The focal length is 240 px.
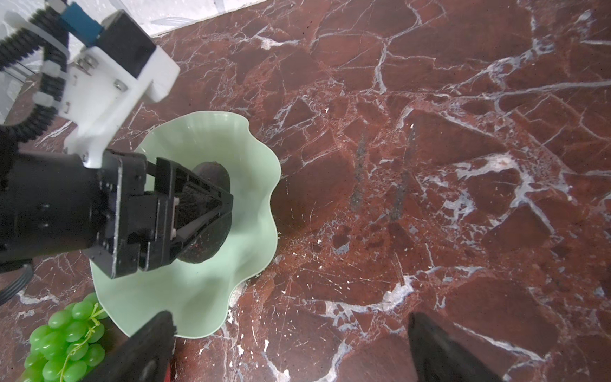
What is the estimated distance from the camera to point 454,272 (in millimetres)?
225

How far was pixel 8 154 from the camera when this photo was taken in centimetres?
10.6

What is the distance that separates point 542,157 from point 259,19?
0.421 m

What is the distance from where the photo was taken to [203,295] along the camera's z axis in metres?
0.239

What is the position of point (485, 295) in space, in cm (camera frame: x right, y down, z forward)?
(15.1, 8.2, 21.5)

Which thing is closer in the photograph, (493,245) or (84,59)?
(84,59)

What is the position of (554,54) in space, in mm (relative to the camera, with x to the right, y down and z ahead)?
(259, -135, 270)

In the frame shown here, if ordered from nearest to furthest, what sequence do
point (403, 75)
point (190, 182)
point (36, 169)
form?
point (36, 169)
point (190, 182)
point (403, 75)

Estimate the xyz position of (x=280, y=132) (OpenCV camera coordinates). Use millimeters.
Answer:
(-35, -73, 316)

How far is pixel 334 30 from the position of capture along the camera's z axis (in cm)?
35.2

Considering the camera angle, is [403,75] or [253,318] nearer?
[253,318]

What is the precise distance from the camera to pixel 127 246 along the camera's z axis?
13.1 centimetres

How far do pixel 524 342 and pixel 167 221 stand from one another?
280 mm

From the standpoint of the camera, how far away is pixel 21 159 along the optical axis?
0.110m

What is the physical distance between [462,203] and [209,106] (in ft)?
1.159

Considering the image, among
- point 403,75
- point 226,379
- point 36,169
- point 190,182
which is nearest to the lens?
point 36,169

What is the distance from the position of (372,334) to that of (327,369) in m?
0.050

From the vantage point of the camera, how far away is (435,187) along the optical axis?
252 millimetres

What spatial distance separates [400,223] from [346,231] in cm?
5.3

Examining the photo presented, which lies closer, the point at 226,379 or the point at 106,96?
the point at 106,96

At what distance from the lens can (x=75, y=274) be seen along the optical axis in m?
0.317

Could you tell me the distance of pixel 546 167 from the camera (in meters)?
0.237

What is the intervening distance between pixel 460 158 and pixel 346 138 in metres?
0.118
